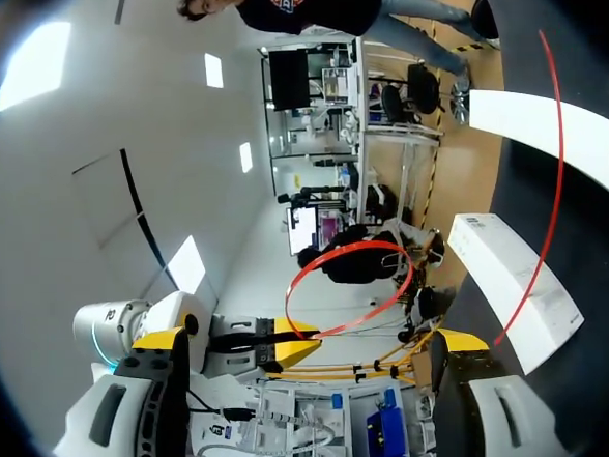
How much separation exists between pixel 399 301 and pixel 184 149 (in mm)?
3188

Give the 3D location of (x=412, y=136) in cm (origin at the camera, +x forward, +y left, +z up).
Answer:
(159.9, -92.1, 80.6)

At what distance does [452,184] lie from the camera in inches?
57.78

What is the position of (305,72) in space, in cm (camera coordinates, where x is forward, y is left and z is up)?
(163.4, 0.7, 143.9)

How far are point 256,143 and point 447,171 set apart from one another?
4613 mm

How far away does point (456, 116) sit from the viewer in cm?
119.2

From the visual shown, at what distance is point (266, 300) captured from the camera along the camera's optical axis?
2.960 meters

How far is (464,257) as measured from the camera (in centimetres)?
28.2

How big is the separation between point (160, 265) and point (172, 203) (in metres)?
0.702

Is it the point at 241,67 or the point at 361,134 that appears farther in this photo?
the point at 241,67

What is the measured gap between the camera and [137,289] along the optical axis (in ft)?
4.633

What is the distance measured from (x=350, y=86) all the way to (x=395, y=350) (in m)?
2.442

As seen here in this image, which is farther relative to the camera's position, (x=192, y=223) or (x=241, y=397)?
(x=192, y=223)

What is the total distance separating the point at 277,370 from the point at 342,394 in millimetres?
1651

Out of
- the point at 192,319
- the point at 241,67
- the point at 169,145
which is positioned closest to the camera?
the point at 192,319

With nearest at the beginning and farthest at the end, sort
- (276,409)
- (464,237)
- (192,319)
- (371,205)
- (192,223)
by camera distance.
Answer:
(192,319), (464,237), (276,409), (192,223), (371,205)

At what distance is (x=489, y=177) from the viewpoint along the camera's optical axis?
0.993 metres

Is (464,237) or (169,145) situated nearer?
(464,237)

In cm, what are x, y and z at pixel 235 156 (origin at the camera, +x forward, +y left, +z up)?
(389.3, 131.9, 137.4)

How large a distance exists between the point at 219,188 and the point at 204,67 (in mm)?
1979

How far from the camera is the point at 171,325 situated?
0.159 meters

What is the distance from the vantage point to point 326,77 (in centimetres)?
161.6

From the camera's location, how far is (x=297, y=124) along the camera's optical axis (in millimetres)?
5366
